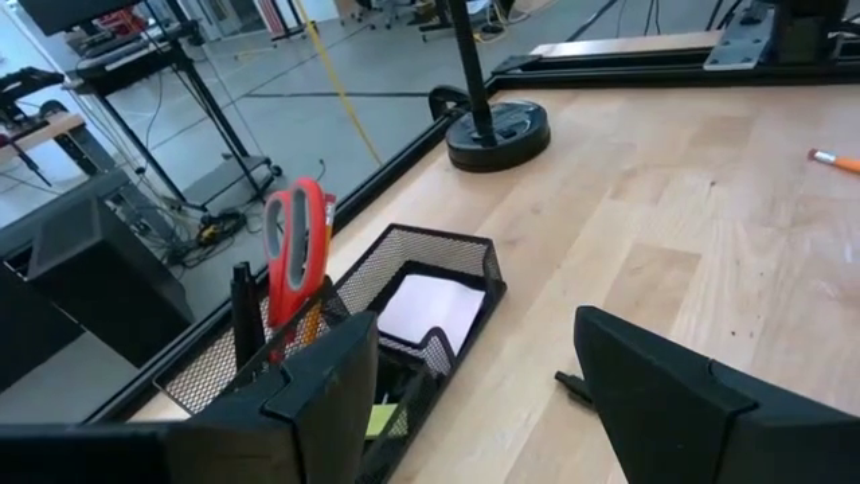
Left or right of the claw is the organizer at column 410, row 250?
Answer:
left
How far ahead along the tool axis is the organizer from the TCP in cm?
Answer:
27.0
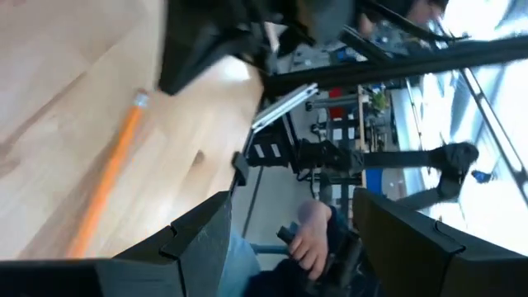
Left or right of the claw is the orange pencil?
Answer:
left
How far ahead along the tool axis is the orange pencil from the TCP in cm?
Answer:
5.1
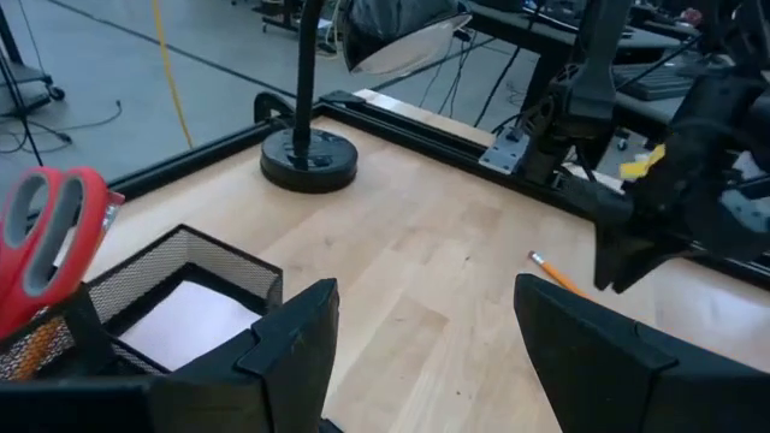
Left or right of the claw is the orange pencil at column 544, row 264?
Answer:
right
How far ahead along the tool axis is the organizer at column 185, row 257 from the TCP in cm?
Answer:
21.1
